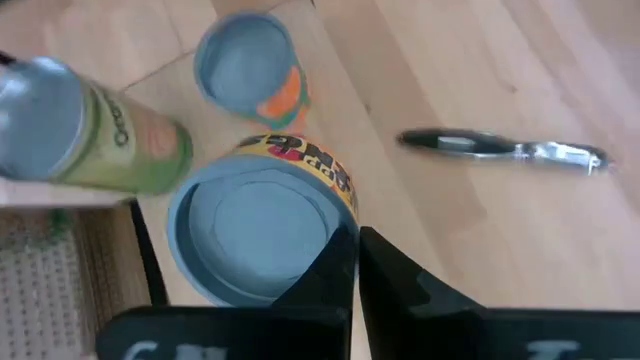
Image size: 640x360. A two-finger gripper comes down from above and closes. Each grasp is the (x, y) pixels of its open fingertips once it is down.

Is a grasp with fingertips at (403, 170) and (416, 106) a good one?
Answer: No

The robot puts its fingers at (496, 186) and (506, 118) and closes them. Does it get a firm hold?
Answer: Yes

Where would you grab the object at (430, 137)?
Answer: [[498, 177], [504, 126]]

